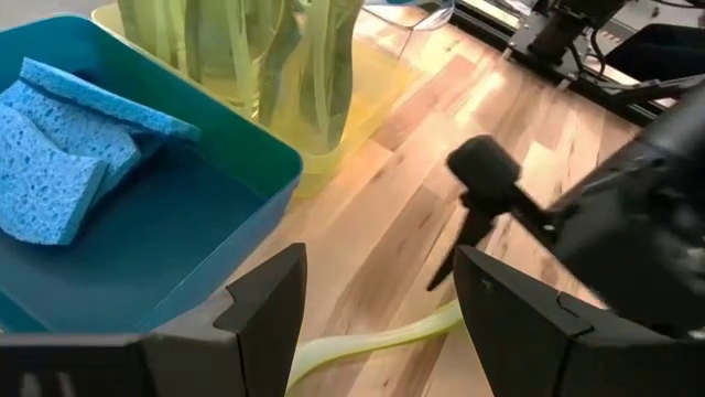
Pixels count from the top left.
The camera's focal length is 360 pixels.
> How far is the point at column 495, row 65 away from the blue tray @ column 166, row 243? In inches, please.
22.3 inches.
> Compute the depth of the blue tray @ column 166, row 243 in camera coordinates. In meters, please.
0.272 meters.
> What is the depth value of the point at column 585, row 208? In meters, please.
0.189 meters.
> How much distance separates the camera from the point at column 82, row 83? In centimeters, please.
24.6 centimeters.
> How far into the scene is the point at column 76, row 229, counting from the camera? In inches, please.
9.6 inches.
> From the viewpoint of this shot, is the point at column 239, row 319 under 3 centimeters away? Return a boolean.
False
